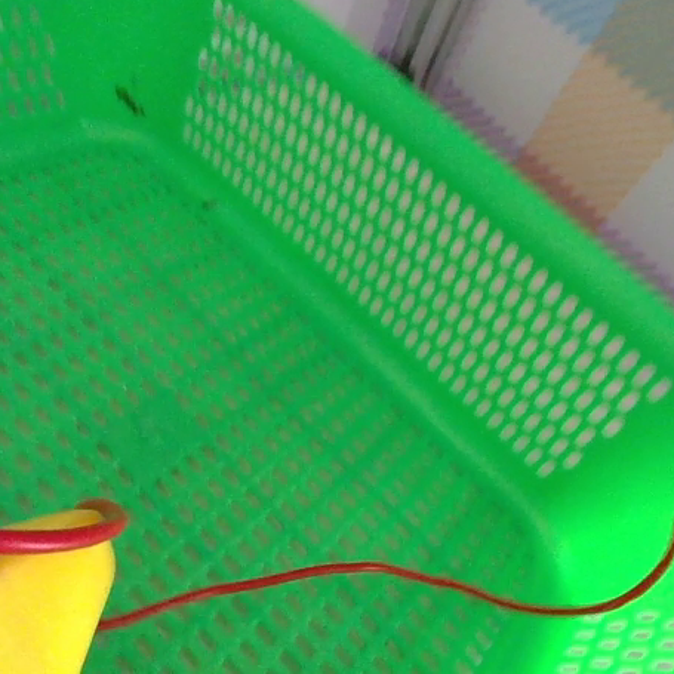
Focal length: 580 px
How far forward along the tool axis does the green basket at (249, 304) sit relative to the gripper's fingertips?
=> 16.7cm.
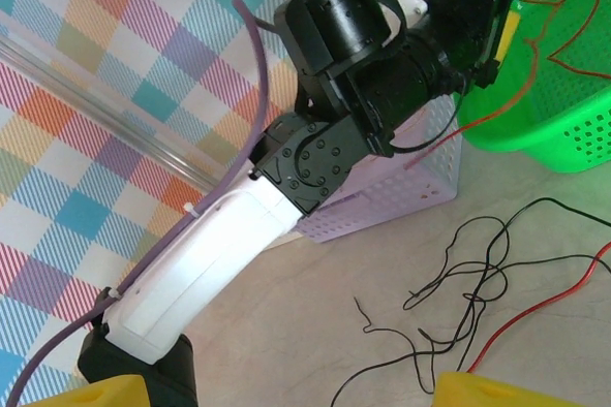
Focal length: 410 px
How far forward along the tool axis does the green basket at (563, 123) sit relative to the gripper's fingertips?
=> 22.0cm.
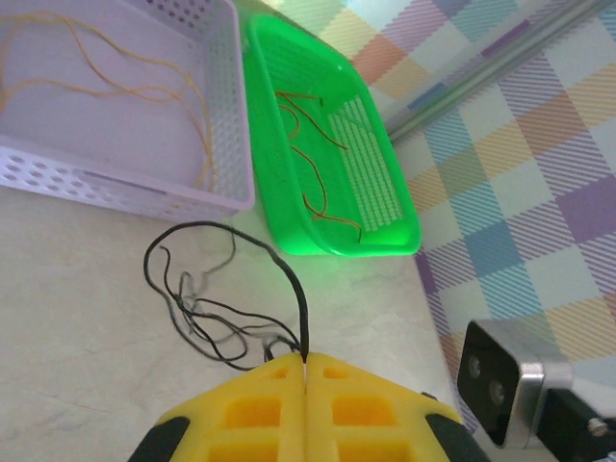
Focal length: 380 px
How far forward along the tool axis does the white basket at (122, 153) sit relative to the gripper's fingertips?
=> 33.2cm.
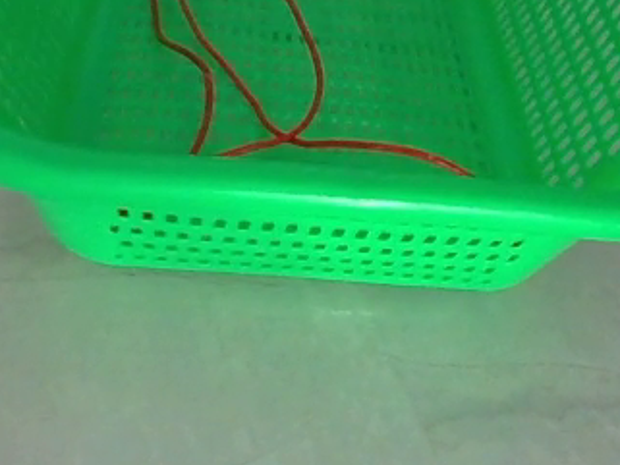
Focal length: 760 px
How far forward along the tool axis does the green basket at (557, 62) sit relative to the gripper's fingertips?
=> 24.0cm.
